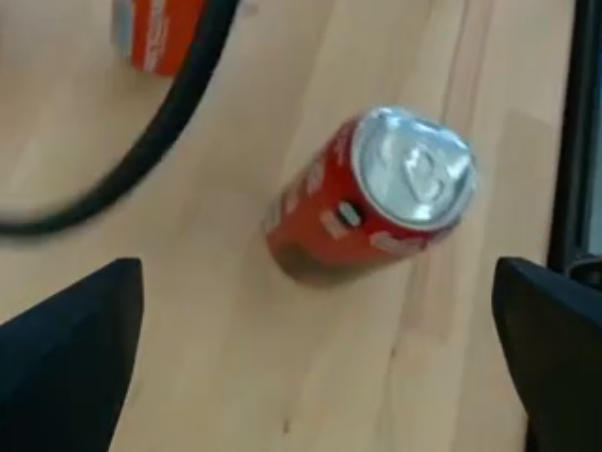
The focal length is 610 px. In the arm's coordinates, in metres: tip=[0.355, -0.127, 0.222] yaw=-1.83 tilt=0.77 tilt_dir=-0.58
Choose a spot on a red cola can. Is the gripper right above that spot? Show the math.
Red cola can: at (374, 201)
Where the gripper would land: (148, 370)
Offset right in the image ≈ 0.070 m
Offset up in the image ≈ 0.057 m
Image right, in the arm's axes = (cos(yaw), sin(yaw)) = (cos(-1.83), sin(-1.83)) = (-0.256, -0.967)
Image up, in the arm's axes = (-sin(yaw), cos(yaw)) = (0.967, -0.256)
Move = offset right × image right + offset up × image up = 0.070 × (-0.256, -0.967) + 0.057 × (0.967, -0.256) = (0.037, -0.082) m
Goal = tip + move = (0.355, -0.127) + (0.037, -0.082) = (0.392, -0.209) m
Distance to move = √(0.037² + (-0.082)²) = 0.090 m
Lined up (within 0.02 m)? 0.090 ≥ 0.02, so no
